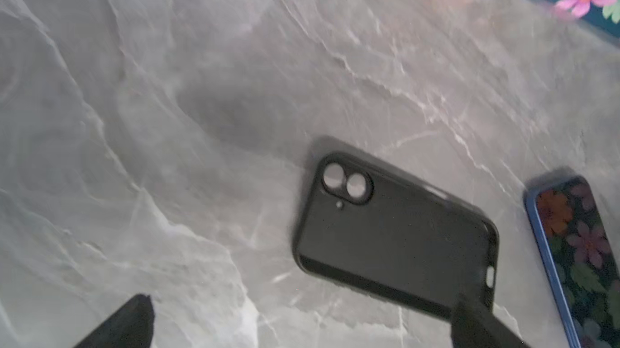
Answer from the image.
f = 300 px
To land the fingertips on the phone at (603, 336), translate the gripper 24 centimeters right, 15 centimeters down and 9 centimeters forward.
